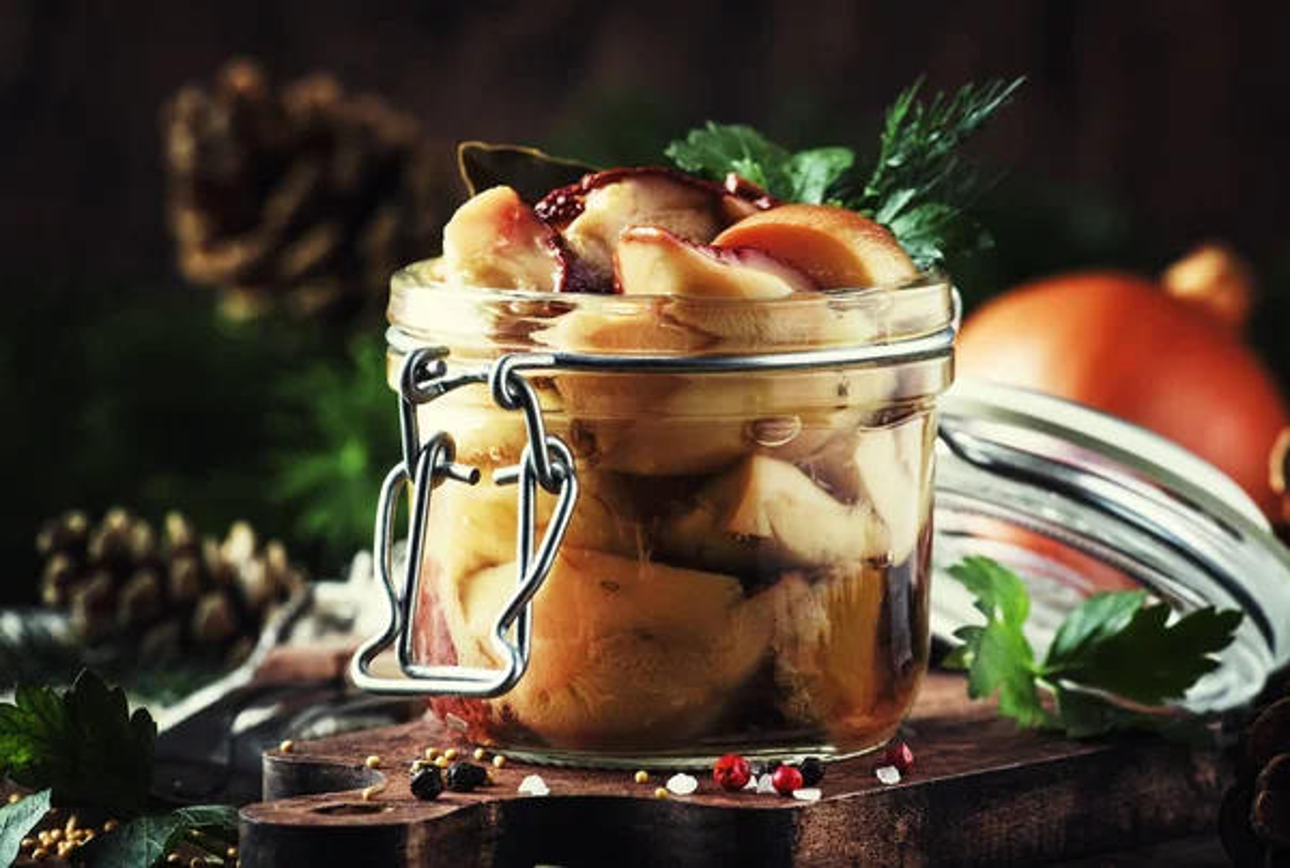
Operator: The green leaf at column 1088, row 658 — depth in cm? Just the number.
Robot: 53.6
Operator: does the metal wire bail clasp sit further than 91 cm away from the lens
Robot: nope
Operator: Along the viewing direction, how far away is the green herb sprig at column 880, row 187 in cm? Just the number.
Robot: 54.0
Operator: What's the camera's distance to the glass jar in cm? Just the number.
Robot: 47.8
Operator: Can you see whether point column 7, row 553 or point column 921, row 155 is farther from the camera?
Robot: point column 7, row 553
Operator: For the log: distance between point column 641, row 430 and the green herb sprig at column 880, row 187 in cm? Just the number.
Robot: 8.4
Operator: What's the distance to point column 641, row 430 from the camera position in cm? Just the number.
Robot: 47.9
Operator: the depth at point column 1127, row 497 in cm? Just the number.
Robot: 53.7
